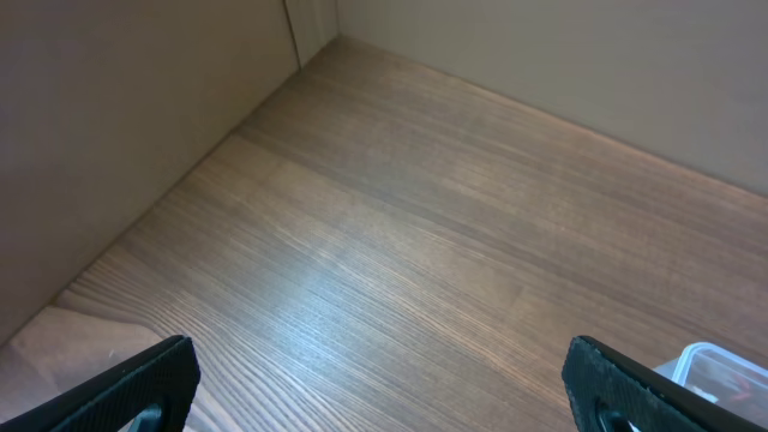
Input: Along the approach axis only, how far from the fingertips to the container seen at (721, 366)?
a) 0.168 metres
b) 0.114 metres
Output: a) 0.168 metres
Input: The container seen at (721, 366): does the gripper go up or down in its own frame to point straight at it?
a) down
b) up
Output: a) down
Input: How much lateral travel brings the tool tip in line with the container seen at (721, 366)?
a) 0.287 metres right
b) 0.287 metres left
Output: a) 0.287 metres right
